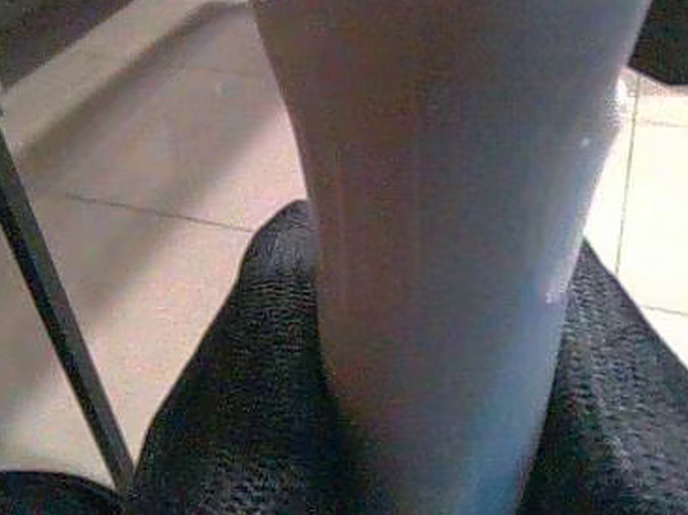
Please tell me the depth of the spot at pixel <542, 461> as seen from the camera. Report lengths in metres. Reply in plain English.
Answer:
0.067 m, roughly.
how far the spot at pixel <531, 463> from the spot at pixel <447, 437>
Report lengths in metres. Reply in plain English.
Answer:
Close to 0.010 m.
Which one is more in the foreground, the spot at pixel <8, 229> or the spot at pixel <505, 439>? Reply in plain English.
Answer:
The spot at pixel <505, 439>, I think.
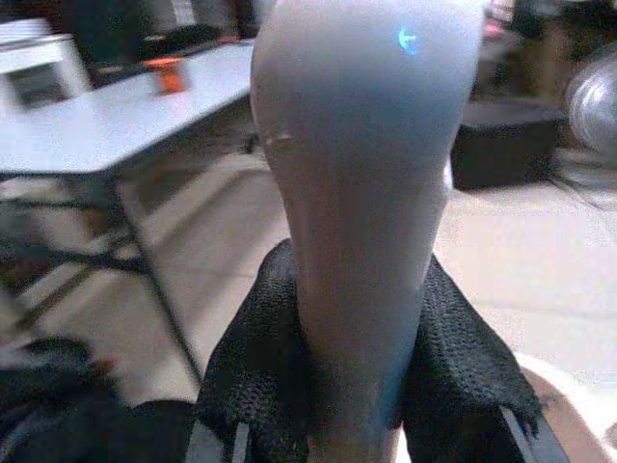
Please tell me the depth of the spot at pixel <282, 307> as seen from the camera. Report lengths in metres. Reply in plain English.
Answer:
0.066 m, roughly.
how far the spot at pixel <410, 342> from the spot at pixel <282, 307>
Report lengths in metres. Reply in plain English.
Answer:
Close to 0.021 m.
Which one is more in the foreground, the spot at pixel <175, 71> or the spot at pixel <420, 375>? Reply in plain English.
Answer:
The spot at pixel <420, 375>, I think.
